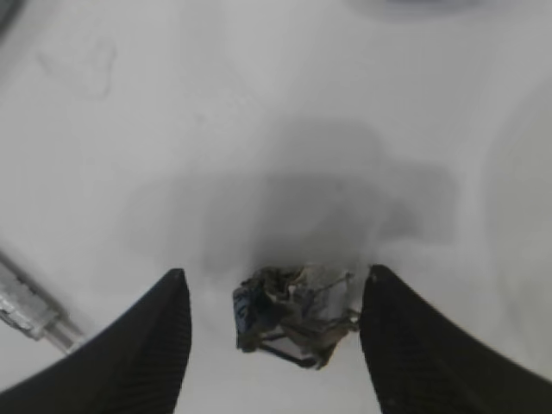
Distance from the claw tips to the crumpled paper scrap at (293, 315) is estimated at 0.01 meters.
